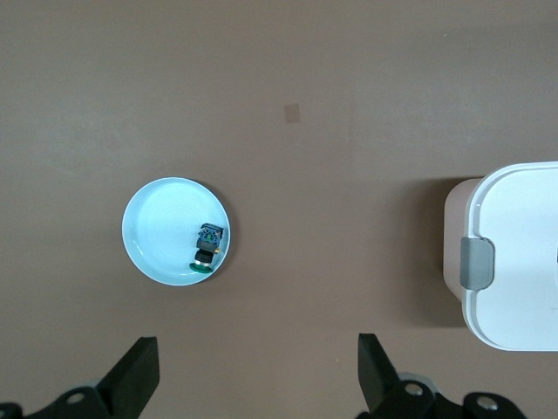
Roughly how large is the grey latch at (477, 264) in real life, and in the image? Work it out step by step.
Physical span ~ 6.4 cm
Edge pixels: (477, 238), (477, 290)
Span in the image = 290 - 238 = 52 px
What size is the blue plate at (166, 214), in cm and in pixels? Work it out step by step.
Physical span ~ 18.1 cm
Edge pixels: (176, 178), (176, 285)
Span in the image = 285 - 178 = 107 px
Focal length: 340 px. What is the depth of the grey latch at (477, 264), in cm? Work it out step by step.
Depth = focal length * physical span / span in the image = 340 * 6.4 / 52 = 41.8 cm
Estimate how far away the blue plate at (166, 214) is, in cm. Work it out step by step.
Depth = focal length * physical span / span in the image = 340 * 18.1 / 107 = 57.5 cm
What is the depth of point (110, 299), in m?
0.605
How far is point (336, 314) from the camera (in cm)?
58.4
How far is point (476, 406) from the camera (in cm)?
9.4
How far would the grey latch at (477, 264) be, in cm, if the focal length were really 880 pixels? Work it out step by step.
Depth = focal length * physical span / span in the image = 880 * 6.4 / 52 = 108.3 cm
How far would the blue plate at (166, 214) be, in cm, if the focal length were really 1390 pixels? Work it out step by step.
Depth = focal length * physical span / span in the image = 1390 * 18.1 / 107 = 235.1 cm
